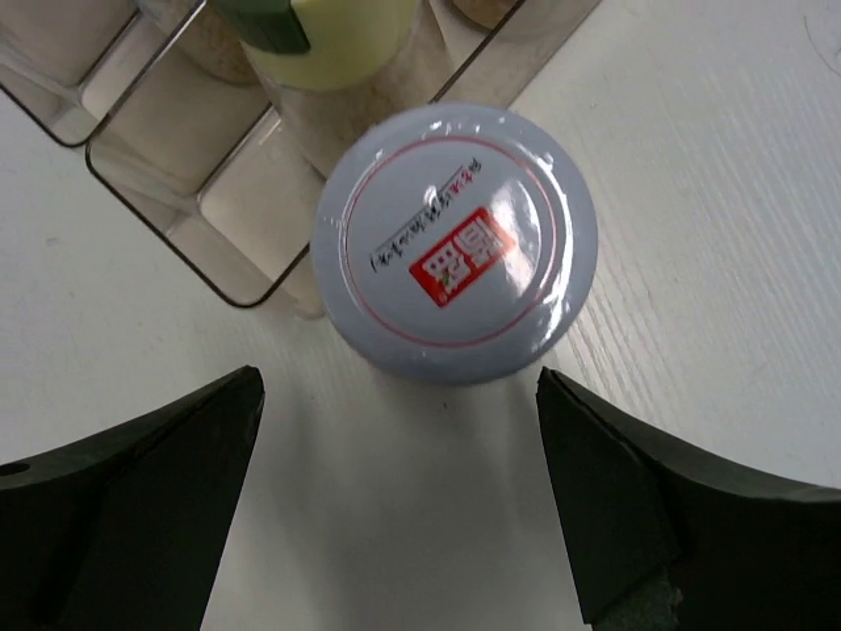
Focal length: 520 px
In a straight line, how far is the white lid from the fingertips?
0.057 m.

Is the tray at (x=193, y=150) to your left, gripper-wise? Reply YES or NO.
YES.

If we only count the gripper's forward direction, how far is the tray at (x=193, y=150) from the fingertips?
0.106 m.

